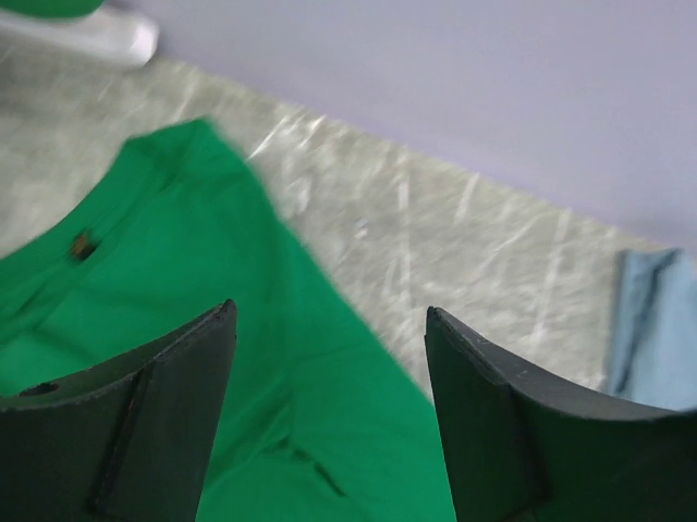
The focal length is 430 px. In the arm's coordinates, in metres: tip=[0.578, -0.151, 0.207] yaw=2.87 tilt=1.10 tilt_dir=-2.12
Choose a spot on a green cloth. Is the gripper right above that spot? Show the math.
Green cloth: at (328, 435)
Spot straight below the gripper: (217, 319)
Offset right in the image ≈ 0.092 m
Offset up in the image ≈ -0.091 m
Image right, in the arm's axes = (cos(yaw), sin(yaw)) = (cos(2.87), sin(2.87)) = (-0.963, 0.268)
Image up, in the arm's axes = (-sin(yaw), cos(yaw)) = (-0.268, -0.963)
Move = offset right · image right + offset up · image up = 0.092 · (-0.963, 0.268) + (-0.091) · (-0.268, -0.963) = (-0.064, 0.112) m
Goal = tip + move = (0.578, -0.151) + (-0.064, 0.112) = (0.514, -0.039) m
Distance to move = √((-0.064)² + 0.112²) = 0.129 m
Lined up (within 0.02 m)? 0.129 ≥ 0.02, so no
